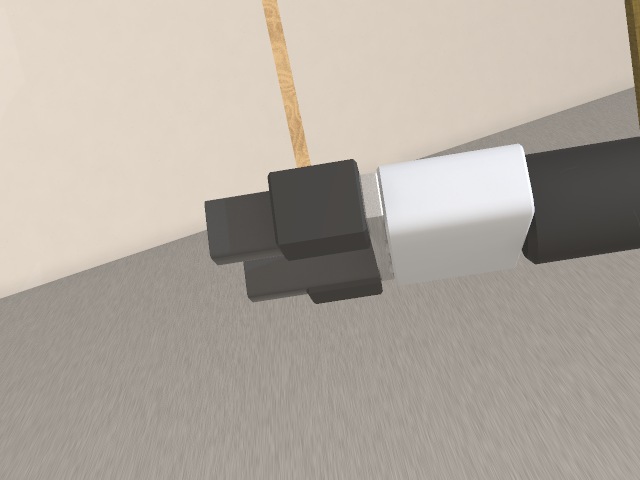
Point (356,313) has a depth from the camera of 2.38 m.
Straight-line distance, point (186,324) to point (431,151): 1.66 m.
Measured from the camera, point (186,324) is 2.55 m away.
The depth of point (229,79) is 3.46 m.
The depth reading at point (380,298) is 2.45 m.
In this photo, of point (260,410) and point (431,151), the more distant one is point (431,151).
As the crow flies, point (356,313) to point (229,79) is 1.34 m.
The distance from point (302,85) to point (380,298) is 1.35 m.
